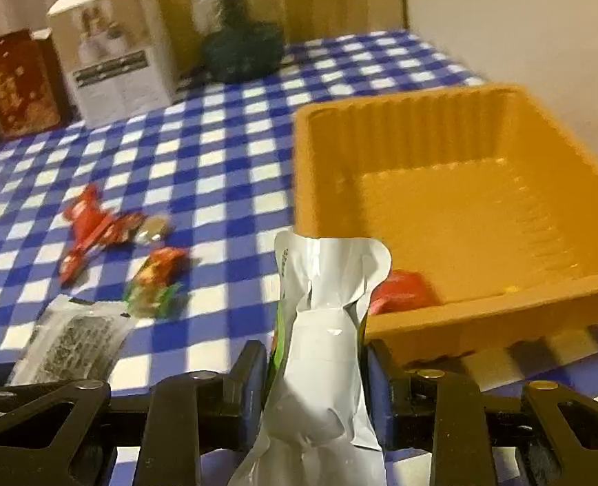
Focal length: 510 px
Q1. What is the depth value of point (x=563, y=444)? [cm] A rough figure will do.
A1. 7 cm

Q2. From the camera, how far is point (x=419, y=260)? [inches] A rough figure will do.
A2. 14 in

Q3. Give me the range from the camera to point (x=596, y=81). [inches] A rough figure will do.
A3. 15 in

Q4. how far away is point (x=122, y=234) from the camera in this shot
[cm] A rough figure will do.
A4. 43 cm

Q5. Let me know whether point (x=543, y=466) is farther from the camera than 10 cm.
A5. no

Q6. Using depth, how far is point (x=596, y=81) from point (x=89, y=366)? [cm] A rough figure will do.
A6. 44 cm

